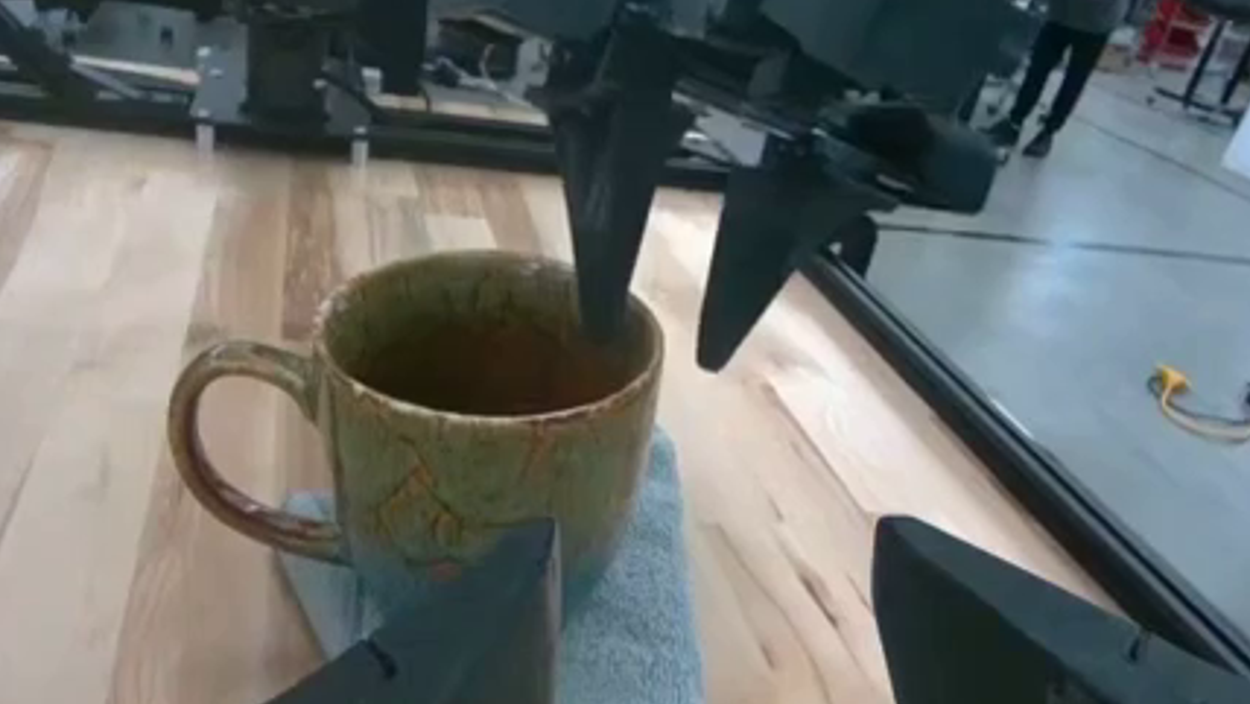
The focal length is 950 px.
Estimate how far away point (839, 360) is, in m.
0.582
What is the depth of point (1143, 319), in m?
3.472
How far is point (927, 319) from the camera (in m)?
3.104
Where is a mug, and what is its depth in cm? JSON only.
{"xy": [427, 363], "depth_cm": 32.1}
